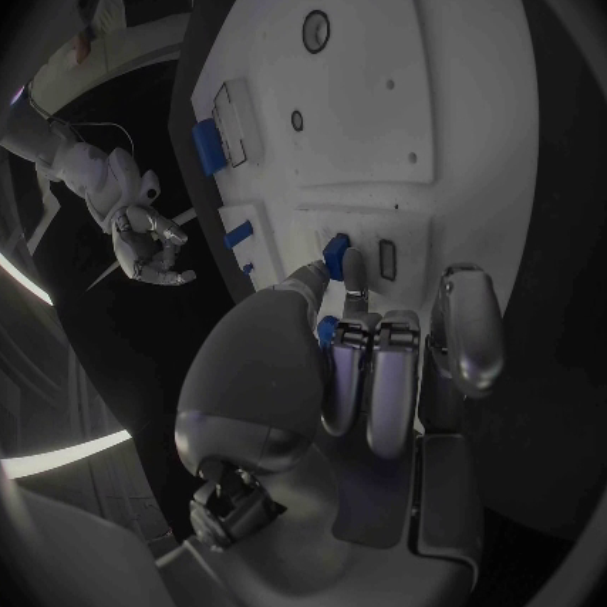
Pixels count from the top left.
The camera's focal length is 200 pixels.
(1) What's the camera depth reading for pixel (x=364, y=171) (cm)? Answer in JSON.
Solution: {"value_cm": 9.7}
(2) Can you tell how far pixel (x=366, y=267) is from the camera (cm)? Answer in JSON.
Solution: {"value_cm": 13.3}
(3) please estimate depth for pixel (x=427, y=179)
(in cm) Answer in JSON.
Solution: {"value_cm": 7.3}
